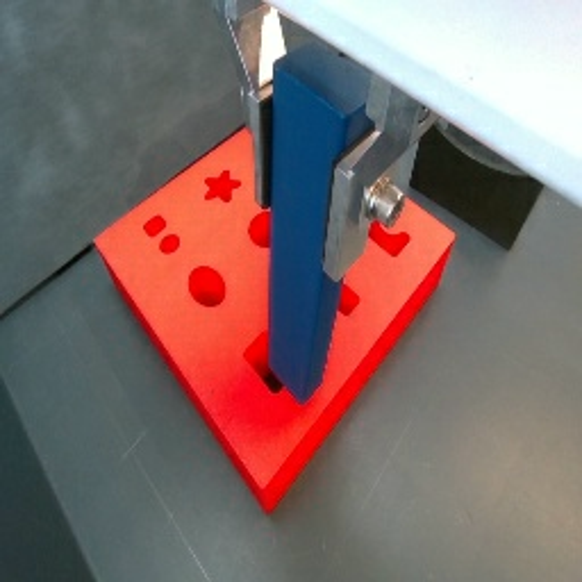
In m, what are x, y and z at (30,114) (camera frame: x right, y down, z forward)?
(-0.252, -0.134, 0.351)

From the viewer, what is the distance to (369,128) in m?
0.121

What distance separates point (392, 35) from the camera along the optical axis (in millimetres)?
72

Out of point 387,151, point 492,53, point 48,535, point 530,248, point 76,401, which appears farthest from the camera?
point 530,248

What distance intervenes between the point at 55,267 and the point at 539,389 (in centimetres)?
45.9

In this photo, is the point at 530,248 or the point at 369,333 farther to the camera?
the point at 530,248

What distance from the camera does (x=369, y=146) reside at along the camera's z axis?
113mm

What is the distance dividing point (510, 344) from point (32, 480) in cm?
39.4

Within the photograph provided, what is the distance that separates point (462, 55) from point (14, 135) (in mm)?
415

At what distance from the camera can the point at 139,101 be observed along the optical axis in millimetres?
404

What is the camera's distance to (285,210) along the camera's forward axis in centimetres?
15.5

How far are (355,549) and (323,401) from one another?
80 mm

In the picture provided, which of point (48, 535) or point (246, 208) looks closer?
point (48, 535)

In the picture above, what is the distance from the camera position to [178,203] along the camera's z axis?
33.8cm

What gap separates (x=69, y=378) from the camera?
1.017 ft

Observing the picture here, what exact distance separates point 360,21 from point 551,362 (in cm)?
32.7

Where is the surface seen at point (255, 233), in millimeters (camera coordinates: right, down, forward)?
(-27, -43, 336)

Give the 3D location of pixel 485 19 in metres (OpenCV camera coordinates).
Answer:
(0.038, -0.039, 0.067)

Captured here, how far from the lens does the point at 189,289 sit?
0.296m

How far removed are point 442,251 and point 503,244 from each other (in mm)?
116

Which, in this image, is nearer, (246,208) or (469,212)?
(246,208)

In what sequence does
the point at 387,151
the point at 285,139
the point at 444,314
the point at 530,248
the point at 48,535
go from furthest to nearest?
the point at 530,248 > the point at 444,314 > the point at 48,535 > the point at 285,139 > the point at 387,151

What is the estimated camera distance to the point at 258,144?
14.4cm
